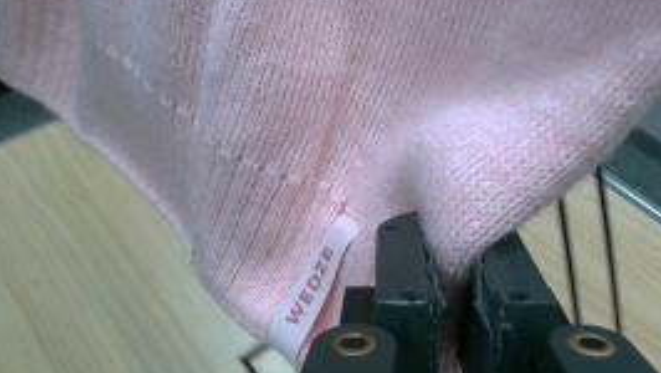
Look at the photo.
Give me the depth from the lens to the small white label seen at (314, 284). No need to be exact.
14 centimeters
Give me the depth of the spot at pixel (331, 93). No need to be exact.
14 centimeters
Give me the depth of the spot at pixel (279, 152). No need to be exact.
15 centimeters
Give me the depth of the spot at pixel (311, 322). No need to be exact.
14 centimeters
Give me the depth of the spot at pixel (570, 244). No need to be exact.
40 centimeters
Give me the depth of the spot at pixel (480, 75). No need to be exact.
11 centimeters
